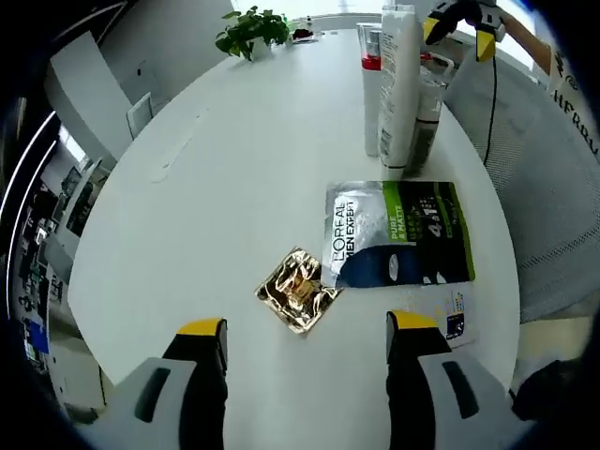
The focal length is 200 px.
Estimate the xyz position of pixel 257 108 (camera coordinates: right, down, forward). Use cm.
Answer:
(-10.3, -25.4, 37.2)

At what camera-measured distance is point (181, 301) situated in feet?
0.63

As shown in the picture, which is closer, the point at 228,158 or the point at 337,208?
the point at 337,208

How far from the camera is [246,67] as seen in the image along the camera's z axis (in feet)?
2.15

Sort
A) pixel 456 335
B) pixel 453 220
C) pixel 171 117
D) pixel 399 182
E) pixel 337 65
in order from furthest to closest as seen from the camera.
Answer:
pixel 171 117, pixel 337 65, pixel 399 182, pixel 453 220, pixel 456 335

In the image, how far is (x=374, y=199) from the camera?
0.20 m

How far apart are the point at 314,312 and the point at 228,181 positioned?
8.34 inches

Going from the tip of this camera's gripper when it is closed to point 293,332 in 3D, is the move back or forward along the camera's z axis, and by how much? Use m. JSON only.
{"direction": "forward", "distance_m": 0.033}

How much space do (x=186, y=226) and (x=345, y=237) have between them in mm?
216

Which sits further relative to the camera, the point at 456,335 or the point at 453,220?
the point at 453,220

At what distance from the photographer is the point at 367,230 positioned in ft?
0.61

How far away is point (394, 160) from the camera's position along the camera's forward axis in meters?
0.17

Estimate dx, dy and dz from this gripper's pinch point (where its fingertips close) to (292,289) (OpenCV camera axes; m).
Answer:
(-0.009, 0.010, 0.053)

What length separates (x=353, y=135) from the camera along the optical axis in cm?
26.2

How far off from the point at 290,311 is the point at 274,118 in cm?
32.3

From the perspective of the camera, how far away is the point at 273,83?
439mm

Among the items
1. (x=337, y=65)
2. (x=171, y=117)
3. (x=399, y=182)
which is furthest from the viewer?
(x=171, y=117)

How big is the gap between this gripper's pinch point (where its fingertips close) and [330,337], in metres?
0.06

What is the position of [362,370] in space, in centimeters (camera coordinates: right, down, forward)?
(4.9, 12.4, 12.8)

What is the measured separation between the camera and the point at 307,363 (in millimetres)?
141

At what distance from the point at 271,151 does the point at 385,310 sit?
0.25 meters

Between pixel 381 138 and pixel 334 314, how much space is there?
0.17 meters

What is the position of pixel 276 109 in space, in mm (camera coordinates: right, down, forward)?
(-57, -232, 349)

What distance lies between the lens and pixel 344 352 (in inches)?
5.53

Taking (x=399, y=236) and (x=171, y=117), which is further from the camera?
(x=171, y=117)

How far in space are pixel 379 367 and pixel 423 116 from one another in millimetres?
221

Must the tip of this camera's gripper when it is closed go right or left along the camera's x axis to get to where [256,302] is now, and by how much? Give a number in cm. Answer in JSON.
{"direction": "left", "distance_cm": 4.4}
